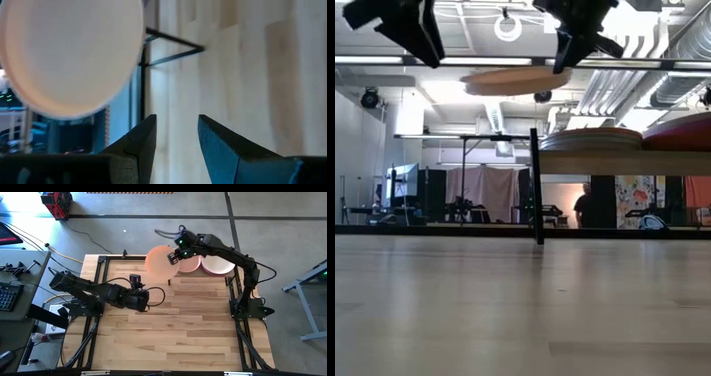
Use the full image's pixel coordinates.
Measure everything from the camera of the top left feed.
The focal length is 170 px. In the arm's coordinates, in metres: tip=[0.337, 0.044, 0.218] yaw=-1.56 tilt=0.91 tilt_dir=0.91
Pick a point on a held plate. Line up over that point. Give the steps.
Held plate: pixel (72, 56)
Where the gripper would land: (271, 120)
Gap right in the picture ≈ -0.130 m
Gap up in the picture ≈ 0.073 m
Picture right, in the arm's axes = (cos(yaw), sin(yaw)) = (cos(-1.56), sin(-1.56)) = (0.011, -1.000)
Picture up, in the arm's axes = (-sin(yaw), cos(yaw)) = (1.000, 0.011)
Move = gap right * picture right + gap up * picture up = -0.130 * (0.011, -1.000) + 0.073 * (1.000, 0.011) = (0.072, 0.131) m
Target = tip + move = (0.337, 0.044) + (0.072, 0.131) = (0.409, 0.175) m
Distance to move = sqrt(0.072^2 + 0.131^2) = 0.149 m
Lined up already (within 0.02 m)? 0.149 >= 0.02, so no
